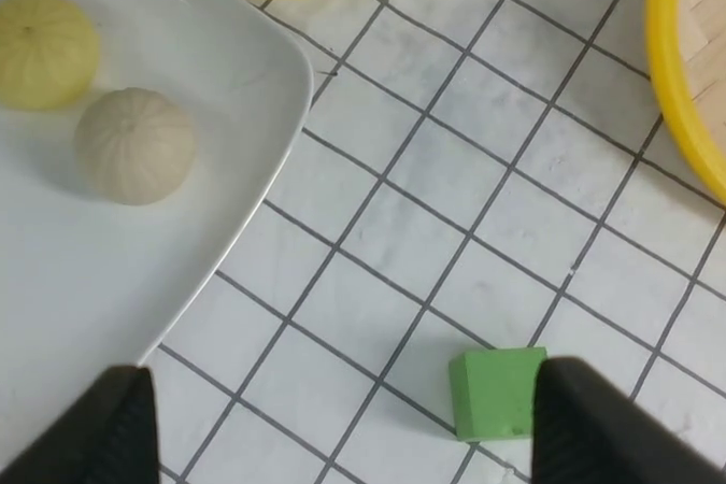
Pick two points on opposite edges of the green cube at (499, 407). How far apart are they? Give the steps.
True size ≈ 3.4 cm
Edges: (496, 350), (502, 438)
Size in the image = √((502 − 496)² + (438 − 350)²) = 88 px
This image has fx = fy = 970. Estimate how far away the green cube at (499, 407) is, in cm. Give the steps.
Depth = focal length × true size / size in the image = 970 × 3.4 / 88 = 37.5 cm
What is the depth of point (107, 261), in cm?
43.0
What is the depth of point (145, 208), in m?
0.44
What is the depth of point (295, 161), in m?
0.46
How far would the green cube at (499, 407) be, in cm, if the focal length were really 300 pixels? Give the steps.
Depth = focal length × true size / size in the image = 300 × 3.4 / 88 = 11.6 cm
